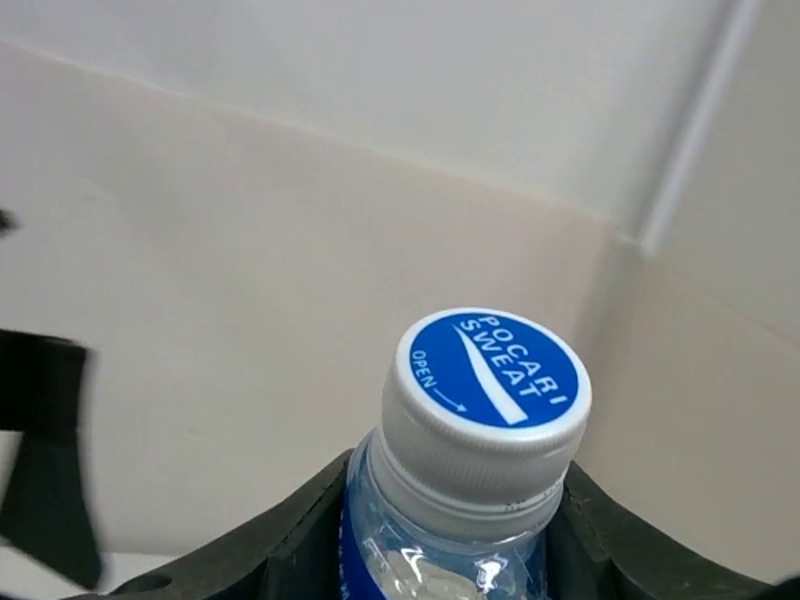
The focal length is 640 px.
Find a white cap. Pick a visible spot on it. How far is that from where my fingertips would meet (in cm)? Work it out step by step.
Where the fingertips would meet: at (456, 461), depth ≈ 14.9 cm
White cap: at (487, 394), depth ≈ 9.2 cm
Ahead = object depth - fingertip depth = 9.2 - 14.9 = -5.7 cm
Right of the fingertips ≈ 0.6 cm
Down from the fingertips ≈ -1.7 cm
Distance = sqrt(ahead^2 + right^2 + down^2) = sqrt((-5.7)^2 + 0.6^2 + (-1.7)^2) = 6.0 cm
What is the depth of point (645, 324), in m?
0.817
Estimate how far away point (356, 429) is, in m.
0.818
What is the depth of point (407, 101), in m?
0.669
